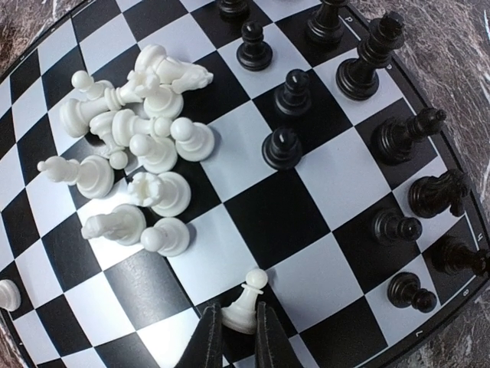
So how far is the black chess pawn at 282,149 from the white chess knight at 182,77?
About 53 mm

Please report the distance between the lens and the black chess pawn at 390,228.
About 86 mm

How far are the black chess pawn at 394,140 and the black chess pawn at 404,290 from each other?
About 60 mm

